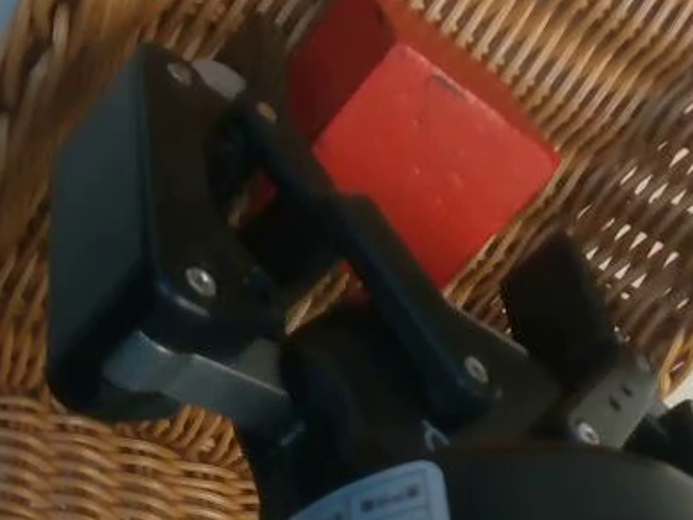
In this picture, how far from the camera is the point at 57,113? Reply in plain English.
The point at 57,113 has a depth from the camera of 23.7 centimetres.
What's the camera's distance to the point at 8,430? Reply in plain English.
The point at 8,430 sits 30.6 centimetres from the camera.
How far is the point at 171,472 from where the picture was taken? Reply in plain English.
The camera depth at the point at 171,472 is 33.4 centimetres.
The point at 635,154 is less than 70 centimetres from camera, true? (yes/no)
Yes
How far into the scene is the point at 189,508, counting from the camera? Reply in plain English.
Relative to the camera, the point at 189,508 sits at a depth of 33.2 centimetres.
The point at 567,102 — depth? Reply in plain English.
Looking through the camera, the point at 567,102 is about 29.6 centimetres away.
